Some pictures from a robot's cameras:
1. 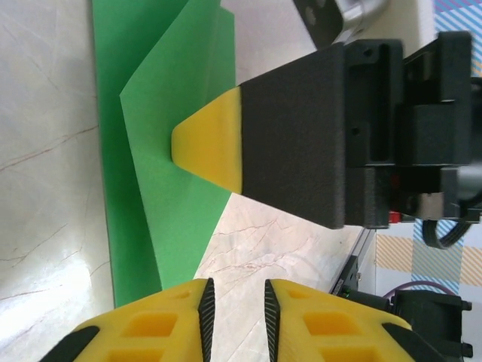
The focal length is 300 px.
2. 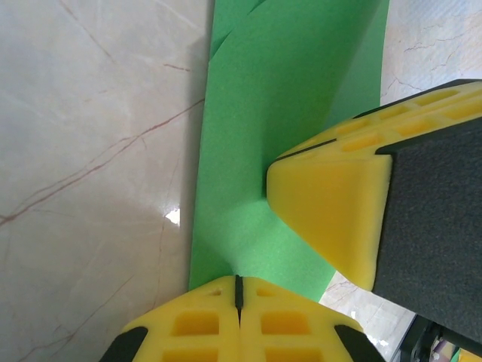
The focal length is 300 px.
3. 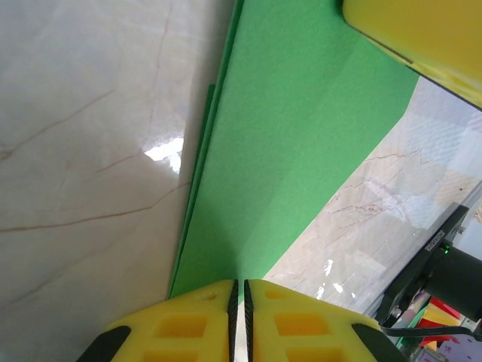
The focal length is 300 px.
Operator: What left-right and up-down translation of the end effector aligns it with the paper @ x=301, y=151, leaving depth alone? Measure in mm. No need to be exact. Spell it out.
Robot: Right by eighteen millimetres, then up by forty-three millimetres.
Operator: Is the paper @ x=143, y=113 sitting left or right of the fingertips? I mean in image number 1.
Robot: Left.
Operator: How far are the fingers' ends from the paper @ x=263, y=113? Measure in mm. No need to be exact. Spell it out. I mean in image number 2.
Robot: Fifty-six millimetres.
